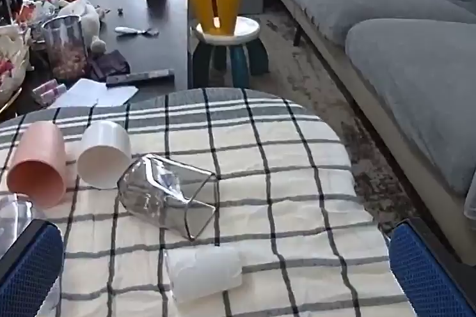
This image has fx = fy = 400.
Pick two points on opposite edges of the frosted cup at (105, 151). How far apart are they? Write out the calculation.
Actual size ≈ 8.4 cm
Endpoints: (98, 188), (112, 122)
Size in the image = √((112 − 98)² + (188 − 122)²) = 67 px
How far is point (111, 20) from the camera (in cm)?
127.1
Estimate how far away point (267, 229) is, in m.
0.407
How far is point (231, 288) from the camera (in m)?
0.345
